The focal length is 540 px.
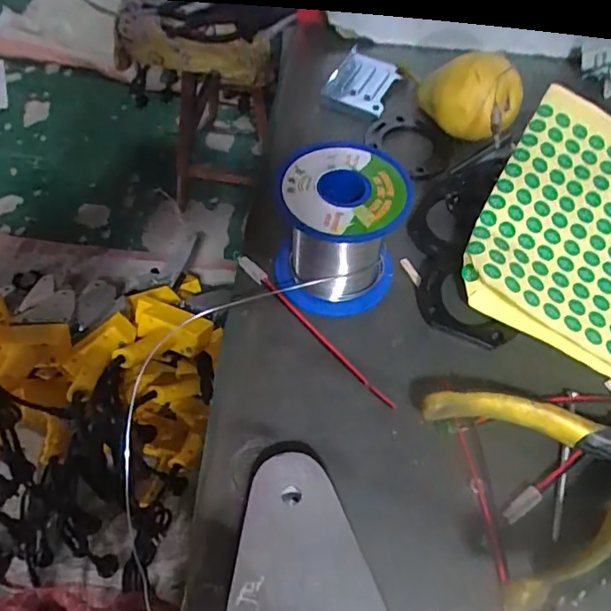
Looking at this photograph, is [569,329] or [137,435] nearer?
[569,329]

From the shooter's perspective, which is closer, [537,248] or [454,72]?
[537,248]

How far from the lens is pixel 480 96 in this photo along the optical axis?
13.52 inches

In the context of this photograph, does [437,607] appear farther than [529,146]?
No

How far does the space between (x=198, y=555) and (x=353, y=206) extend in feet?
0.56

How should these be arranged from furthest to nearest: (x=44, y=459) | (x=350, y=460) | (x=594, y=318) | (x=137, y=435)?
(x=137, y=435), (x=44, y=459), (x=594, y=318), (x=350, y=460)

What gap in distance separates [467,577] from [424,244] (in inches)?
7.14

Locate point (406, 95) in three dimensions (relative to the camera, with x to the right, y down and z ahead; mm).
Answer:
(77, -161, 414)

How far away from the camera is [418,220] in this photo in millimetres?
334

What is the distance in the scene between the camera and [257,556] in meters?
0.21

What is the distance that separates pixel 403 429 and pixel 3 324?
30.56 inches

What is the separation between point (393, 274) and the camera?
1.014 feet

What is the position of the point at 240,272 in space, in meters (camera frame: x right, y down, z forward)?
(-0.037, -0.019, 0.307)

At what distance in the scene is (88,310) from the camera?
1.01 metres

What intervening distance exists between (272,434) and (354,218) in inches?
4.29

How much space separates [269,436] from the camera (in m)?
0.26

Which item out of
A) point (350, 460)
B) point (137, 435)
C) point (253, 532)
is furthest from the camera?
point (137, 435)

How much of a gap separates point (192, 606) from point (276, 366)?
0.365 ft

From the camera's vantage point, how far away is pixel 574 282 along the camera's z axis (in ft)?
0.96

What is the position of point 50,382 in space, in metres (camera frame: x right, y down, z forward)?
(-0.413, 0.124, 0.876)

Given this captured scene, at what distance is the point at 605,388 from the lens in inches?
10.96

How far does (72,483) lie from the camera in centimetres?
89.8

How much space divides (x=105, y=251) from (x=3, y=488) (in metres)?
0.62
